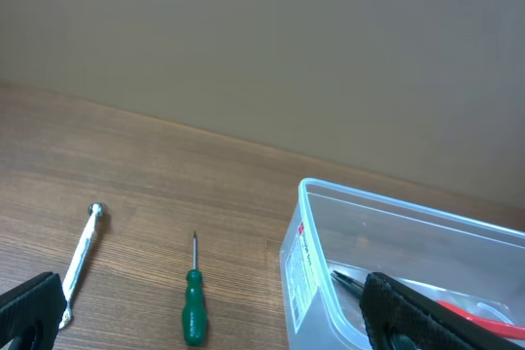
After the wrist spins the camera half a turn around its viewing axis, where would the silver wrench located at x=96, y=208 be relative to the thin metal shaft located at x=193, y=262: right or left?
right
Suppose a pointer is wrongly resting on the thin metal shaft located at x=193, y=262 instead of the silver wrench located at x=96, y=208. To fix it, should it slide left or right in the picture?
left
